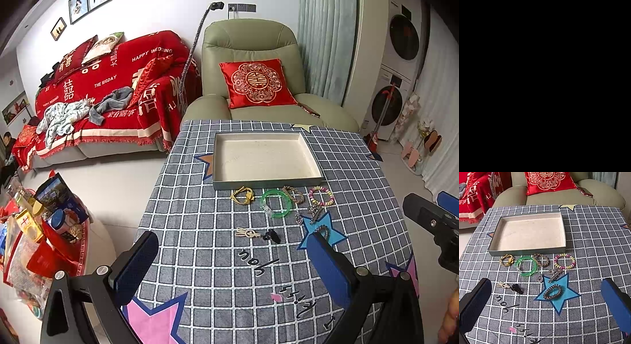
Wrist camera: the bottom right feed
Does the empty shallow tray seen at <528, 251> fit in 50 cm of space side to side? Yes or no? Yes.
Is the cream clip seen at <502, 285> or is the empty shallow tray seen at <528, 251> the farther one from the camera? The empty shallow tray.
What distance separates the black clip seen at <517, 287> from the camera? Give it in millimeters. 367 mm.
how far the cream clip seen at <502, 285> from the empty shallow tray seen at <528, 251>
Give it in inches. 6 in.
